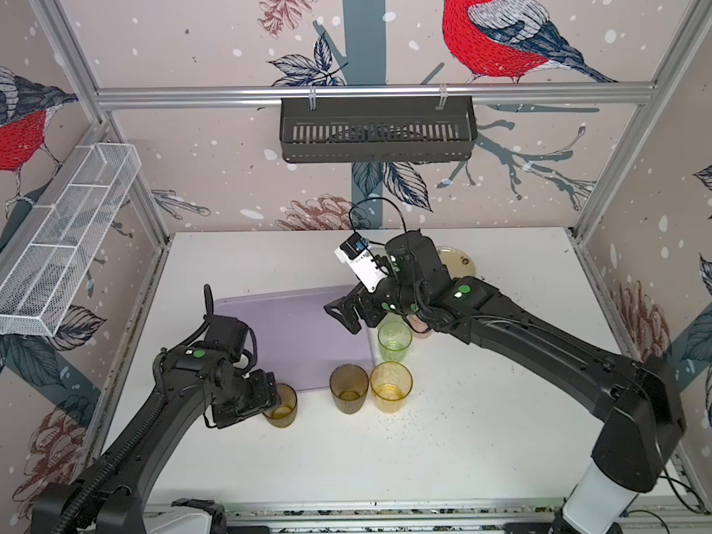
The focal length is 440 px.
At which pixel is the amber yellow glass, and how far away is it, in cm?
(391, 382), 93.0 cm
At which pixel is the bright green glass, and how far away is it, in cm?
(393, 339), 98.9 cm
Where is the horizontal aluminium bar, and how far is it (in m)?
(276, 95), 0.932 m
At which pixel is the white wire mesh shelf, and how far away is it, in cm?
(60, 237), 79.7 cm
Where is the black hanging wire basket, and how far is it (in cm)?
(376, 132), 105.9 cm
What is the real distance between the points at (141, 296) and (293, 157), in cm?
58.0
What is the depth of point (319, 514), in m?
0.808
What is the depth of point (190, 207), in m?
1.201
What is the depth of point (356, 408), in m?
0.902
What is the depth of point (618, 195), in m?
1.124
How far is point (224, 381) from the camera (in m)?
0.618
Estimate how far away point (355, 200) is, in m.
1.201
